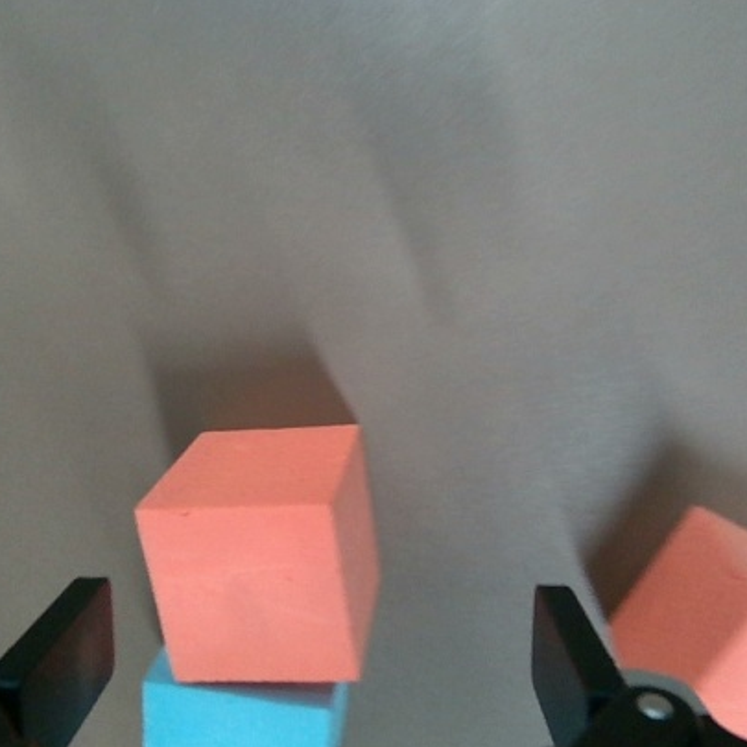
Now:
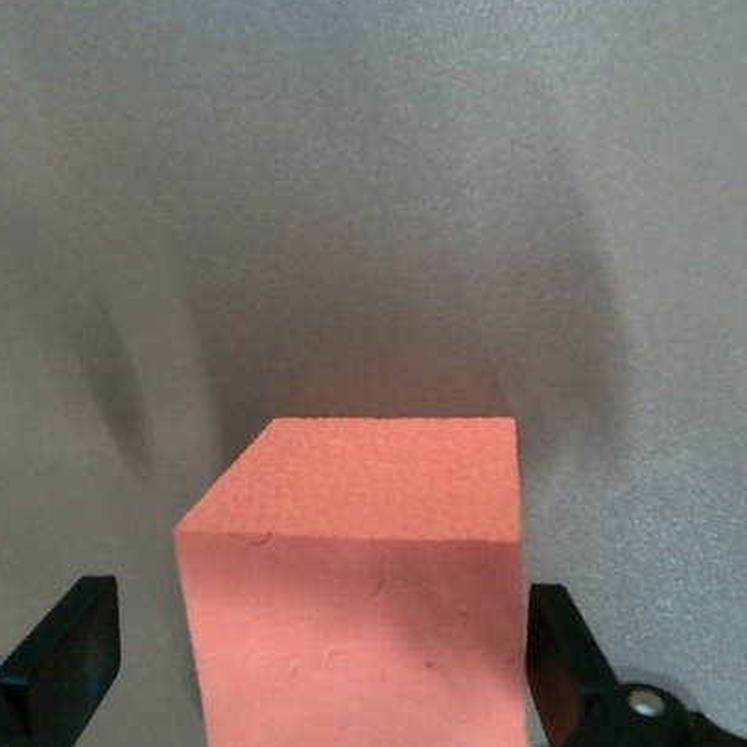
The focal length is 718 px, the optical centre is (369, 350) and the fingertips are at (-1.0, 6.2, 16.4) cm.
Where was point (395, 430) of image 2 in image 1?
[278, 437]
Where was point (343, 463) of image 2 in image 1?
[241, 464]
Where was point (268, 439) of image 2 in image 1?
[196, 448]
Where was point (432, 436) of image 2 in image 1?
[301, 440]
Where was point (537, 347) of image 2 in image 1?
[373, 378]
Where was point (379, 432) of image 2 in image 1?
[268, 439]
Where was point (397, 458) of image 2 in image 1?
[275, 458]
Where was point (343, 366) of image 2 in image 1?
[247, 396]
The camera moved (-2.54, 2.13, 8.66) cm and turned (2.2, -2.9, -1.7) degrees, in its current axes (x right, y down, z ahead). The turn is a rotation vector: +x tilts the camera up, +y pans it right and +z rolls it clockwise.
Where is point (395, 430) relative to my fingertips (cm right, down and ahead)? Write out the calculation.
Same point in image 1: (278, 437)
Lens distortion: small
With the camera's turn undone = (278, 437) rotated by (-2.2, 2.9, 1.7) degrees = (311, 462)
Shift in x = 311 − 395 = -84 px
Pixels from centre = 311 − 369 = -58 px
Depth = (focal length × move right − pixels from centre × move ahead) / shift = (718 × (-2.54) − (-58) × 8.66) / (-84) = (-1823.72 − (-502.28)) / (-84) = -1321.44 / (-84) = 15.7 cm
Right of the camera = (x − centre x) × depth / focal length = (395 − 369) × 15.7 / 718 = 0.6 cm
Down from the camera = (y − centre y) × depth / focal length = (430 − 350) × 15.7 / 718 = 1.7 cm
Offset = (right, down, depth) − fingertips = (0.6, 1.7, 15.7) − (-1.0, 6.2, 16.4) = (1.6, -4.5, -0.7) cm
Between the fingers? no
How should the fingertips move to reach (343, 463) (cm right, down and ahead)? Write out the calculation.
Same point in image 1: (241, 464)
Lens distortion: small
With the camera's turn undone = (241, 464) rotated by (-2.2, 2.9, 1.7) degrees = (274, 488)
Shift in x = 274 − 343 = -69 px
Pixels from centre = 274 − 369 = -95 px
Depth = (focal length × move right − pixels from centre × move ahead) / shift = (718 × (-2.54) − (-95) × 8.66) / (-69) = (-1823.72 − (-822.7)) / (-69) = -1001.02 / (-69) = 14.5 cm
Right of the camera = (x − centre x) × depth / focal length = (343 − 369) × 14.5 / 718 = -0.5 cm
Down from the camera = (y − centre y) × depth / focal length = (463 − 350) × 14.5 / 718 = 2.3 cm
Offset = (right, down, depth) − fingertips = (-0.5, 2.3, 14.5) − (-1.0, 6.2, 16.4) = (0.5, -3.9, -1.9) cm
Between the fingers? no
